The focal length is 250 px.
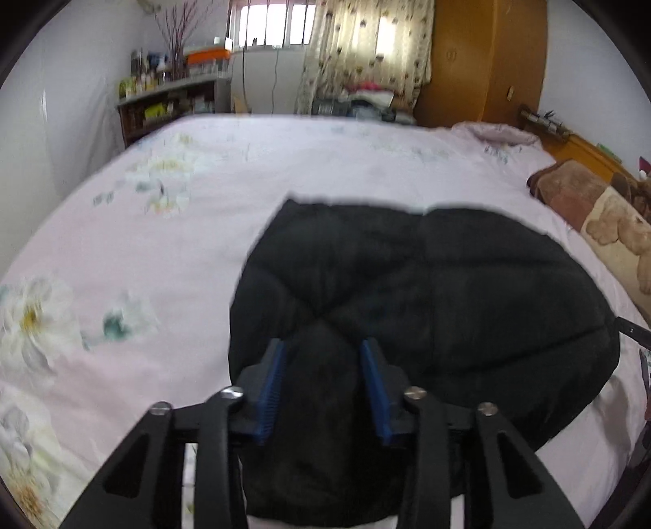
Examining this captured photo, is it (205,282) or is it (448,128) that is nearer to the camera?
(205,282)

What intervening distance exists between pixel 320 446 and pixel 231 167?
1.540 ft

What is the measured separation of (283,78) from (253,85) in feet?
0.752

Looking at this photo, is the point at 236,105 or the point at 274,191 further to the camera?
the point at 236,105

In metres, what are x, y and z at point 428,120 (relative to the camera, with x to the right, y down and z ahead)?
(0.805, -1.196, 1.481)

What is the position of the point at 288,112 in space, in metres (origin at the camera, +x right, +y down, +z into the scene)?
(-0.248, -1.254, 1.567)

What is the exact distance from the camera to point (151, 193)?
320 mm

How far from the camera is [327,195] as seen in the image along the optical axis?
0.385 metres

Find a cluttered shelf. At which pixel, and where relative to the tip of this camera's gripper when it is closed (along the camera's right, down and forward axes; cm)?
[162,97], offset (-103.8, -122.0, 92.2)

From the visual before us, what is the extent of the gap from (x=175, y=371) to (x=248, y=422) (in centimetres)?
13.9

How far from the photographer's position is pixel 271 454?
0.094 meters

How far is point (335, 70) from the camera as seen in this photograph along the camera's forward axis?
1.333 metres

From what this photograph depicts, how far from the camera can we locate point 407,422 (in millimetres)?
65

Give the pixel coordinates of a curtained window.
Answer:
[366, 49]

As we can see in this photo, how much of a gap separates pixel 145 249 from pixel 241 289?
18.9 cm

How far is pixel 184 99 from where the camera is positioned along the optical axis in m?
1.137

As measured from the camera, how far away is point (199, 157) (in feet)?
1.469

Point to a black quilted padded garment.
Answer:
(427, 309)

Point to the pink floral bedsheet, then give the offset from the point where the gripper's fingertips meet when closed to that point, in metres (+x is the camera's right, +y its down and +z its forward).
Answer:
(142, 252), offset (-0.209, -0.066, 0.107)

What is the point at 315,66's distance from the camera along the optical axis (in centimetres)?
124.2

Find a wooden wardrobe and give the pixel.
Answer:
(483, 61)

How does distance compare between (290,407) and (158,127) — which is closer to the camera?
(290,407)
